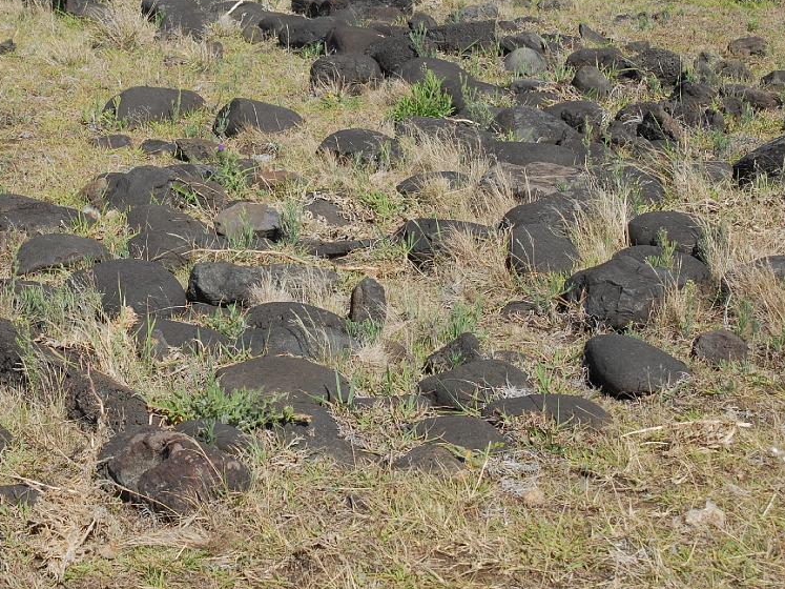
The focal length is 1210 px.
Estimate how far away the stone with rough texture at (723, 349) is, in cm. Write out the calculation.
Edge pixels: (691, 352), (748, 346)
Actual span ≈ 22.5 cm
Span in pixels = √((748 - 691)² + (352 - 346)²) = 57 px
Distance from the camera = focal length × actual span / span in pixels = 1210 × 22.5 / 57 = 477.6 cm
